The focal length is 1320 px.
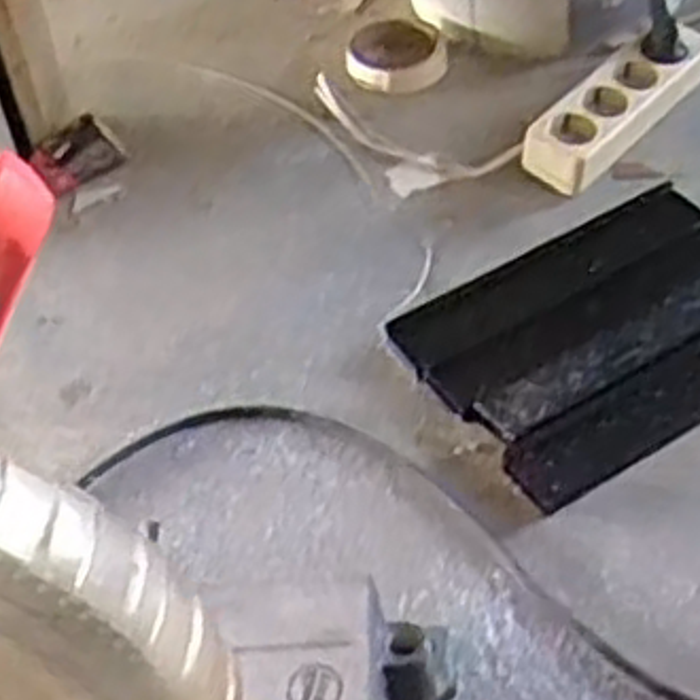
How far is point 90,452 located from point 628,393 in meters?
0.350

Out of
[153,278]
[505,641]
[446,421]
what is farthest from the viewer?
[153,278]

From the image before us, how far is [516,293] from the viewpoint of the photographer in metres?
0.895

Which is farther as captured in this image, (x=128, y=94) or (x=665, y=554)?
(x=128, y=94)

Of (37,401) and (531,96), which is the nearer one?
(37,401)

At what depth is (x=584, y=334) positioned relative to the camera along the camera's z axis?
0.874 m

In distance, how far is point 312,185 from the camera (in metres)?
1.039

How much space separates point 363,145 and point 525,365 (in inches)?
12.08

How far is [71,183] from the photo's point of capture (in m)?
1.091

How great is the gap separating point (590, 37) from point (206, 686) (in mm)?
862

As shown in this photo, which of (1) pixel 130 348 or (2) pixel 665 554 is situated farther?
(1) pixel 130 348

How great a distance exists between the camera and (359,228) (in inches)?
39.25

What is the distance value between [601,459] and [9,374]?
1.340 feet

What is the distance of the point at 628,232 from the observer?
93.2cm

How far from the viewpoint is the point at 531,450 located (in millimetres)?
831

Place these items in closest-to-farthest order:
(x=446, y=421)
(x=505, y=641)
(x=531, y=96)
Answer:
(x=505, y=641)
(x=446, y=421)
(x=531, y=96)

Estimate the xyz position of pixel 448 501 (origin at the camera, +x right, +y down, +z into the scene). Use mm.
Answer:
(60, 92, 820)

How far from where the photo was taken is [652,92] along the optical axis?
40.54 inches

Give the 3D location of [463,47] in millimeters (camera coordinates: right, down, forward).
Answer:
(101, -269, 1161)

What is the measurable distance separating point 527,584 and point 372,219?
0.339 metres

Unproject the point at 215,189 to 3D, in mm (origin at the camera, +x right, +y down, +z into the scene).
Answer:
(-110, -131, 1076)

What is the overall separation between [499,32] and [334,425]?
17.02 inches

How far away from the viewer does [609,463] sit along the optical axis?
0.819 m
